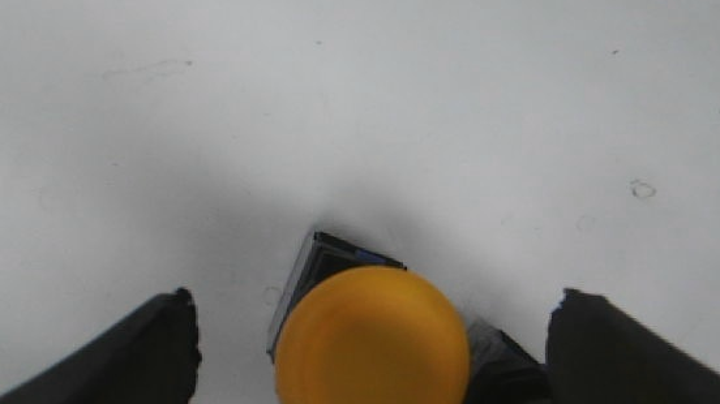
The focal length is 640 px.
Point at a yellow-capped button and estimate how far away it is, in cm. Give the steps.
Location: (371, 364)
Edge pixels: (275, 366), (468, 366)
Size in pixels = 468 - 275 = 193 px
True size ≈ 3.8 cm
Depth = focal length × true size / size in pixels = 640 × 3.8 / 193 = 12.6 cm
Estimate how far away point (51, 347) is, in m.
0.183
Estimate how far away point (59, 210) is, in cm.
18.3
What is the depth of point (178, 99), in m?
0.189
